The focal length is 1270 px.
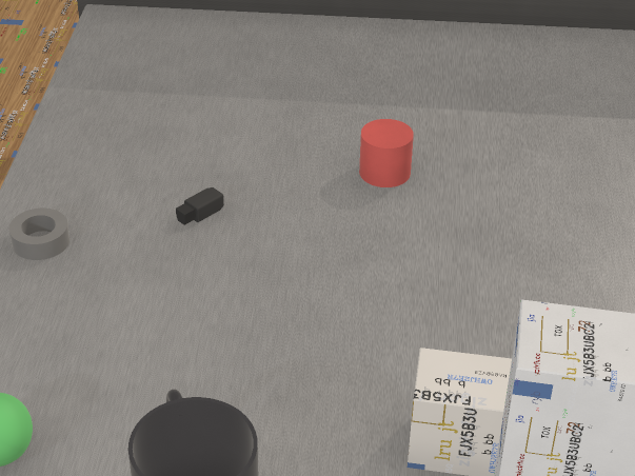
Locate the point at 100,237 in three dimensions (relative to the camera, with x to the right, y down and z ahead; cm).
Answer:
(-20.4, 0.0, 119.0)

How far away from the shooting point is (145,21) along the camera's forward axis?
1.508m

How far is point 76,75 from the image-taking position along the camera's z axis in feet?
4.635

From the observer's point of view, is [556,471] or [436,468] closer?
[556,471]

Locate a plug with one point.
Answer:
[200,205]

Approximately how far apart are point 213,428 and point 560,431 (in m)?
0.319

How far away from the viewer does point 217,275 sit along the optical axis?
115.1cm

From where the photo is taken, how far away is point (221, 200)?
1.219 m

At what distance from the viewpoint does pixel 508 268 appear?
45.88 inches

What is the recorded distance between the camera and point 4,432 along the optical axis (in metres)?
0.938

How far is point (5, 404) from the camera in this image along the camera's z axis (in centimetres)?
94.8

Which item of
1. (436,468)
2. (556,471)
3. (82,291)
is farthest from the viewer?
(82,291)

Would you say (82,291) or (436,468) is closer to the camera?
(436,468)

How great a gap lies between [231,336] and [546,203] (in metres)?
0.352

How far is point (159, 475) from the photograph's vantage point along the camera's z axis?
0.937 m

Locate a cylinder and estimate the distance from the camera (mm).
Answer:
(385, 153), 1231 mm

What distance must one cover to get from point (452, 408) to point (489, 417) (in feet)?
0.090

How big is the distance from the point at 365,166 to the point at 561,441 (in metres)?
0.603

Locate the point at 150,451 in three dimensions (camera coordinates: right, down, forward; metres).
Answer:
(-0.121, 0.154, 0.912)
